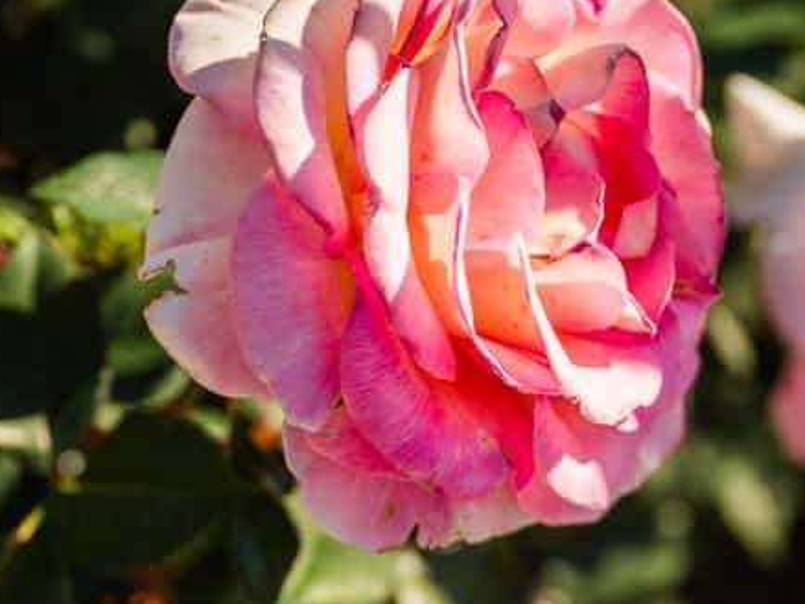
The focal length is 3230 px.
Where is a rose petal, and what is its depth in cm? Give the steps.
Position in the image: (201, 245)
Edges: (199, 383), (205, 100)
Span in the image = √((205 - 199)² + (383 - 100)²) = 283 px
Physical span ≈ 5.1 cm
Depth = focal length × physical span / span in the image = 3230 × 5.1 / 283 = 58.2 cm
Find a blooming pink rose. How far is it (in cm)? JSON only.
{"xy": [444, 229], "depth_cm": 56.7}
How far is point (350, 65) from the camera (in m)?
0.56
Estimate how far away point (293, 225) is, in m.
0.57
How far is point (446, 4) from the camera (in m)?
0.57
